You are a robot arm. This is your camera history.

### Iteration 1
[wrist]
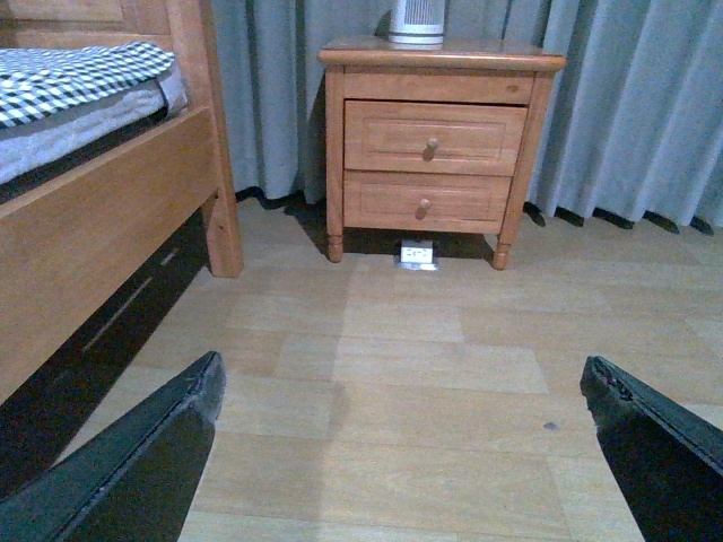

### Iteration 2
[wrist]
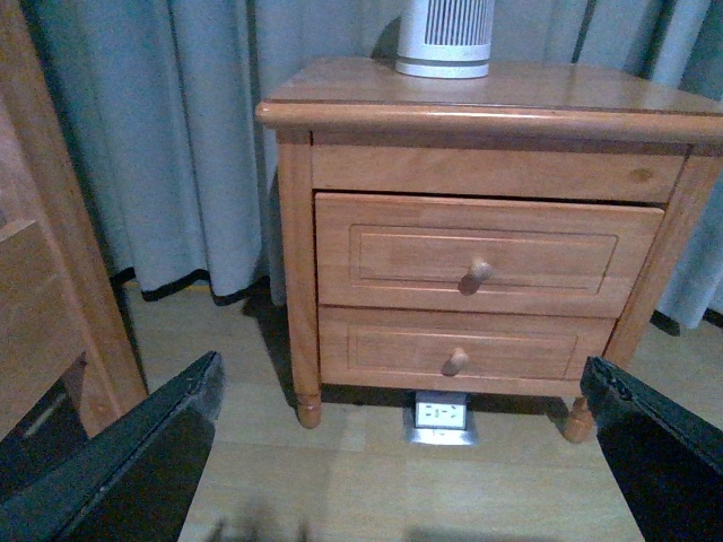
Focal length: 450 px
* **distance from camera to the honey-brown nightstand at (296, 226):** 0.466 m
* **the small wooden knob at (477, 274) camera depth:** 0.484 m
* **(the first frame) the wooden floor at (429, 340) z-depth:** 0.895 m
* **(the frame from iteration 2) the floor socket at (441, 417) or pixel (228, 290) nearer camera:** The floor socket at (441, 417)
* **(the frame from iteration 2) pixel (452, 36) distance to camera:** 0.518 m
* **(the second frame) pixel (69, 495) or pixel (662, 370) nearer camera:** Pixel (69, 495)
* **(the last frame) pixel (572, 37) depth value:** 0.704 m
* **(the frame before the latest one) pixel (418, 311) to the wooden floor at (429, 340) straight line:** 0.100 m
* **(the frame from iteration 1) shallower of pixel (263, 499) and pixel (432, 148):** Pixel (263, 499)
